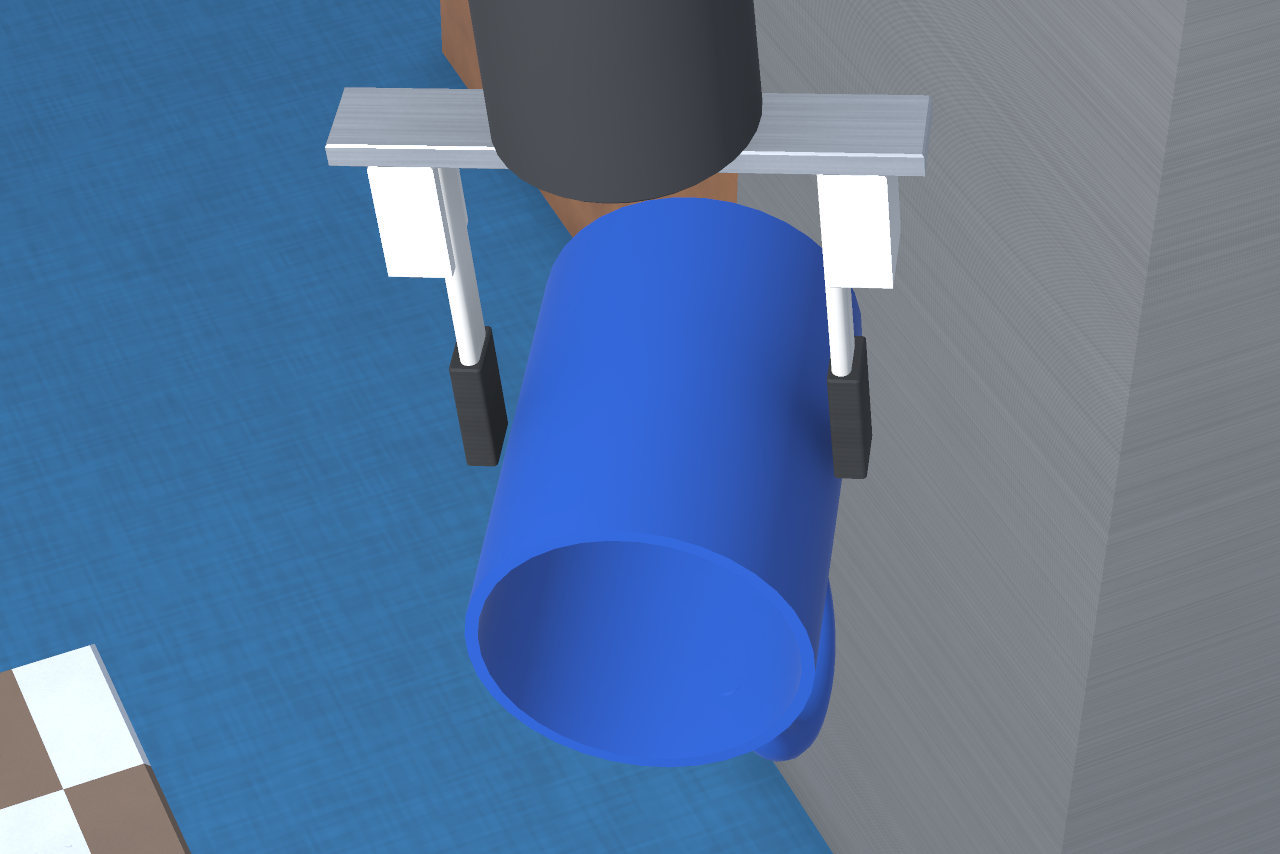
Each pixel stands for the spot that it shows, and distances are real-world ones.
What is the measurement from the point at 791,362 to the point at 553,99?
0.394 ft

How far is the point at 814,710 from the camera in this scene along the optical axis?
77.0cm

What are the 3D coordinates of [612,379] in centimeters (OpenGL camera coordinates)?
(-0.6, 1.1, -71.8)

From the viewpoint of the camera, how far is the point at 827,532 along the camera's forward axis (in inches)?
28.48

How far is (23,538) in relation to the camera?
6.933ft

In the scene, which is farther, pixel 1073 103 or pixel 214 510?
pixel 214 510

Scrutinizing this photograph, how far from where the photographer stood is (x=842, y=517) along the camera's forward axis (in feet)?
5.74

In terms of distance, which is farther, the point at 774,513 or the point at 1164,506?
the point at 1164,506

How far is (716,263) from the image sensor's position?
743mm

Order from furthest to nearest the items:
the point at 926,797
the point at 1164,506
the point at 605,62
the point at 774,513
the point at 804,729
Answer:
the point at 926,797, the point at 1164,506, the point at 804,729, the point at 774,513, the point at 605,62

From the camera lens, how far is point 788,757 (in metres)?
0.76

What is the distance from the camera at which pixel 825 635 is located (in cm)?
78.8

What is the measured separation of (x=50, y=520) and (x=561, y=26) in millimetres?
1556

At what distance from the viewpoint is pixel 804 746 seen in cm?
76.1

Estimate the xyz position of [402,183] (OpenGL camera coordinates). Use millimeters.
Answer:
(-51, 52, -683)

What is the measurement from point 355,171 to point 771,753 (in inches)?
66.82

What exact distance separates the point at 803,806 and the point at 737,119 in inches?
52.01

